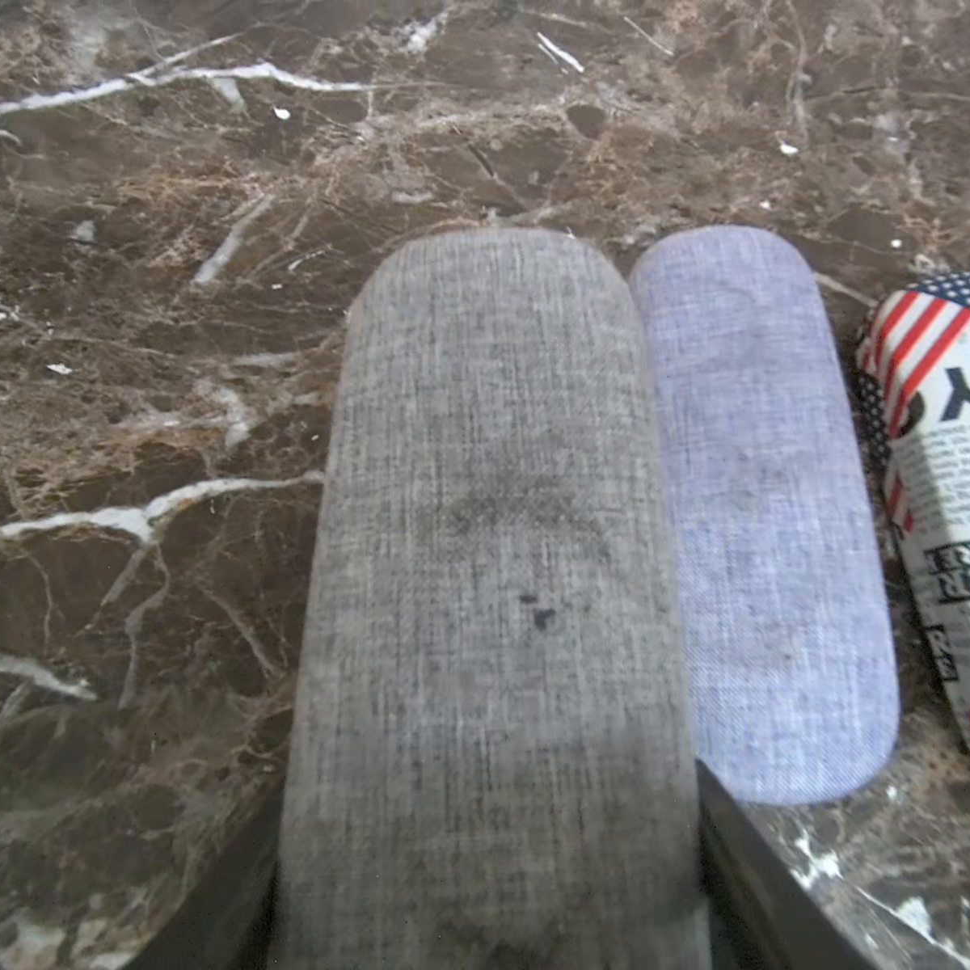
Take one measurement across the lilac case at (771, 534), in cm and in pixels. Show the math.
Physical size ≈ 15.6 cm
Edges: (728, 226), (810, 804)
Size in the image = √((810 − 728)² + (804 − 226)²) = 584 px
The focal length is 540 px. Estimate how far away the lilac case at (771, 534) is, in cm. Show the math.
Depth = focal length × physical size ÷ size in the image = 540 × 15.6 ÷ 584 = 14.4 cm
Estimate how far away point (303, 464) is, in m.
0.175
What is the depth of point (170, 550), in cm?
16.4
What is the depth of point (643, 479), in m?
0.088
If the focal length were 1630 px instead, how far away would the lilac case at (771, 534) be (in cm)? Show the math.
Depth = focal length × physical size ÷ size in the image = 1630 × 15.6 ÷ 584 = 43.5 cm
